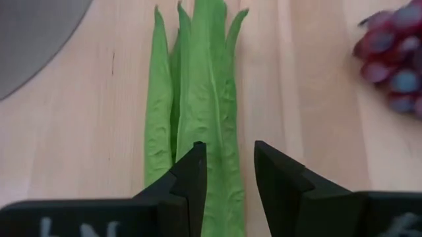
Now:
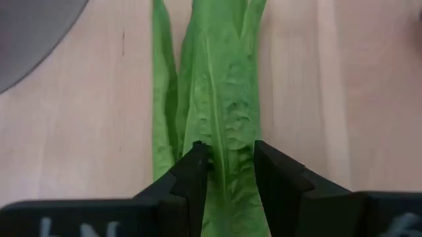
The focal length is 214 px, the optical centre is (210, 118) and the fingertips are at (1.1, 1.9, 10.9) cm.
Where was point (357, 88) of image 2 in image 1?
[309, 106]
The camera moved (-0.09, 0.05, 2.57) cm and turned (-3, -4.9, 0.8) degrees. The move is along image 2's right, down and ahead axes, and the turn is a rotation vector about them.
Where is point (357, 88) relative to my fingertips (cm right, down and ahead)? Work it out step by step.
Match in image 1: (309, 106)
Lens distortion: small
With the camera's turn undone = (309, 106) rotated by (3, 4.9, -0.8) degrees = (332, 92)
Disparity in x = 332 − 357 = -25 px
Pixels from centre = 332 − 210 = 122 px
Depth = (focal length × move right − pixels from centre × move ahead) / disparity = (214 × (-0.09) − 122 × 2.57) / (-25) = (-19.26 − 313.54) / (-25) = -332.8 / (-25) = 13.3 cm
Right of the camera = (x − centre x) × depth / focal length = (357 − 210) × 13.3 / 214 = 9.1 cm
Down from the camera = (y − centre y) × depth / focal length = (88 − 118) × 13.3 / 214 = -1.9 cm
From the fingertips = (right, down, depth) − fingertips = (9.1, -1.9, 13.3) − (1.1, 1.9, 10.9) = (8.0, -3.8, 2.4) cm
Between the fingers? no
